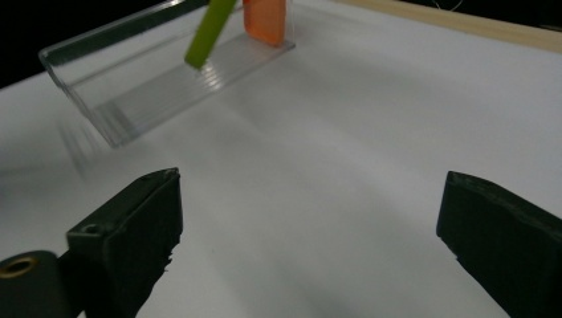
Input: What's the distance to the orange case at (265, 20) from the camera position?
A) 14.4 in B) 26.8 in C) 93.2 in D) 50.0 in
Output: A
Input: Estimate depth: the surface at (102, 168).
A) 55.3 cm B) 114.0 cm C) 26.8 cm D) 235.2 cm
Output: C
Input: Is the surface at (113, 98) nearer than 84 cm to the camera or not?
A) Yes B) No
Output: A
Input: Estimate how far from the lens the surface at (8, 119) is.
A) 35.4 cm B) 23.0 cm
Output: A
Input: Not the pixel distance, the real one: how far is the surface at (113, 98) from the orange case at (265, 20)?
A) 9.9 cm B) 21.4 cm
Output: B
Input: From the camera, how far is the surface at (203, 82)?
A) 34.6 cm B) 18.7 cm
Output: A
